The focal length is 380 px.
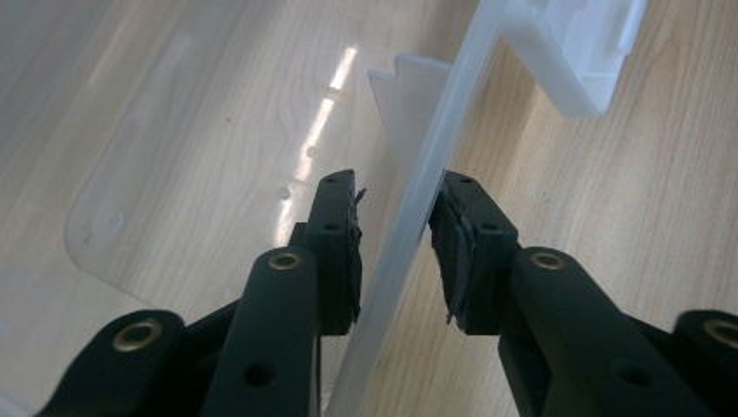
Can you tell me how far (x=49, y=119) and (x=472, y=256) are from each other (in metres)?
0.251

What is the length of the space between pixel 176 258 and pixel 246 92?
9.0 cm

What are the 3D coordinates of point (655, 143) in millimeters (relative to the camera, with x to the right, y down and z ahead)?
(122, -28, 160)

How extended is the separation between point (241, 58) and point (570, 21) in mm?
161

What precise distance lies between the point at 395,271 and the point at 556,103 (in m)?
0.073

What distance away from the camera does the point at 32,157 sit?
208mm

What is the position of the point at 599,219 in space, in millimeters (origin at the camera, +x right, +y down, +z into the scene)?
(95, 4, 155)

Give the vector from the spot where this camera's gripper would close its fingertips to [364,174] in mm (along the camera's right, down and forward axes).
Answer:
(-12, -18, 65)

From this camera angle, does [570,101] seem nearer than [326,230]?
No

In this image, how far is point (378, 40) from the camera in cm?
19.2

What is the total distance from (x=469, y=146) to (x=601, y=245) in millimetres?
68

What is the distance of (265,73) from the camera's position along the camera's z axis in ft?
0.648

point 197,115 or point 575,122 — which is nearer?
point 575,122

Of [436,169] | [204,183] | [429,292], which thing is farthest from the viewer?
[204,183]

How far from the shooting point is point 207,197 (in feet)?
0.607

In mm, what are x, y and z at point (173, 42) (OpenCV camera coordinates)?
(-111, -94, 212)

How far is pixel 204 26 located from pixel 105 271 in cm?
14.1

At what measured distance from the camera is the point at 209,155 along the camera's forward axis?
191 millimetres

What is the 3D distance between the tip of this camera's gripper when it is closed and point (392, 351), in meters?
0.071

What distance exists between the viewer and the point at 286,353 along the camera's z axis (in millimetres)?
54

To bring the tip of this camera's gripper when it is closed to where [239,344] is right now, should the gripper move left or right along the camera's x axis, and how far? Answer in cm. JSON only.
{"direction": "left", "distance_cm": 2.9}

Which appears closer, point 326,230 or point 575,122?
point 326,230

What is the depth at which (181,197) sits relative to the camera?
0.614ft

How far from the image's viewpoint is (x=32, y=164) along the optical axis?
207 millimetres

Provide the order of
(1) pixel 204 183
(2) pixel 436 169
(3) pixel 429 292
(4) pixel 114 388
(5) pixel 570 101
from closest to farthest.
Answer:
(4) pixel 114 388 → (2) pixel 436 169 → (5) pixel 570 101 → (3) pixel 429 292 → (1) pixel 204 183

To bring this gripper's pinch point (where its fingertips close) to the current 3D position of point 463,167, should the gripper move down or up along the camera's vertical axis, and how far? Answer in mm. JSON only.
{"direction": "up", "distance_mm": 20}

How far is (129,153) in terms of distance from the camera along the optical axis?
0.651 feet
